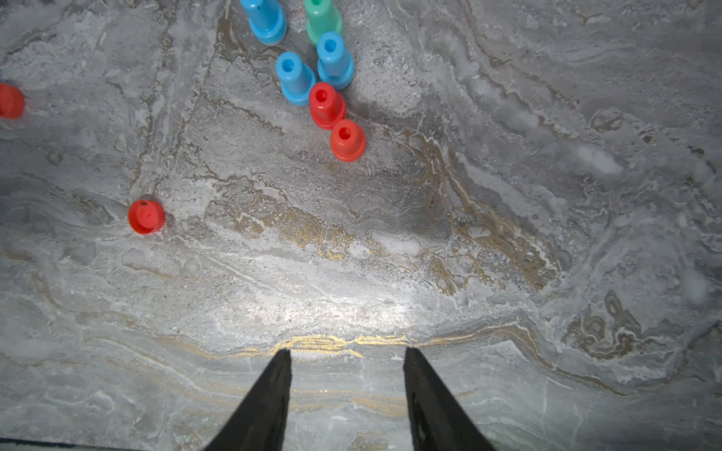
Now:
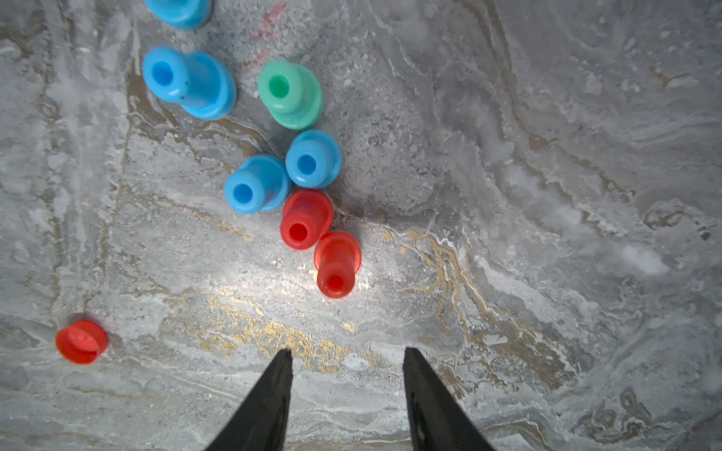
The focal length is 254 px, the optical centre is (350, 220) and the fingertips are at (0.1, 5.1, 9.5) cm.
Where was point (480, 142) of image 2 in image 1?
[453, 62]
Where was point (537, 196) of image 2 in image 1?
[501, 103]
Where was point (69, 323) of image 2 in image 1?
[139, 201]
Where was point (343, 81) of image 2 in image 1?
[357, 21]
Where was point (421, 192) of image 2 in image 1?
[412, 99]
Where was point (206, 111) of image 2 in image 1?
[267, 33]
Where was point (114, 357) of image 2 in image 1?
[165, 236]
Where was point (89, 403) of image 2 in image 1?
[136, 280]
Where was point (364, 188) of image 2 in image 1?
[369, 96]
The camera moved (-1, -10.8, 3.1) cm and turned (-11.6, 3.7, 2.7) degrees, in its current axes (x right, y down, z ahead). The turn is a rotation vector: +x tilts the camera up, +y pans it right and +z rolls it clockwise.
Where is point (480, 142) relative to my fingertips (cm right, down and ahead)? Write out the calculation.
In image 1: (453, 62)
Lens distortion: small, but non-square pixels can throw off triangulation
Depth by eye: about 13.3 cm
Right of the camera: about 6.8 cm
Down from the camera: about -3.8 cm
Offset = (right, down, depth) - fingertips = (6.8, -3.8, 13.3) - (0.1, 5.1, 9.5) = (6.7, -8.9, 3.8) cm
Between the fingers? no
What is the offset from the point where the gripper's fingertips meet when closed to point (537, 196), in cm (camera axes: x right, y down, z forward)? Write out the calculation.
In image 1: (501, 103)
Lens distortion: small
Without the rotation = (501, 103) rotated by (11.6, -3.7, -2.7) degrees = (490, 32)
Disparity in y = 32 - 196 = -164 px
Pixels from centre = 32 - 220 = -188 px
Depth = (focal length * move down - pixels from centre * move ahead) / disparity = (254 * (-10.8) - (-188) * 3.1) / (-164) = (-2743.2 - (-582.8)) / (-164) = -2160.4 / (-164) = 13.2 cm
Right of the camera = (x - centre x) * depth / focal length = (537 - 350) * 13.2 / 254 = 9.7 cm
Down from the camera = (y - centre y) * depth / focal length = (196 - 220) * 13.2 / 254 = -1.2 cm
Offset = (right, down, depth) - fingertips = (9.7, -1.2, 13.2) - (0.1, 5.1, 9.5) = (9.6, -6.3, 3.7) cm
Between the fingers? no
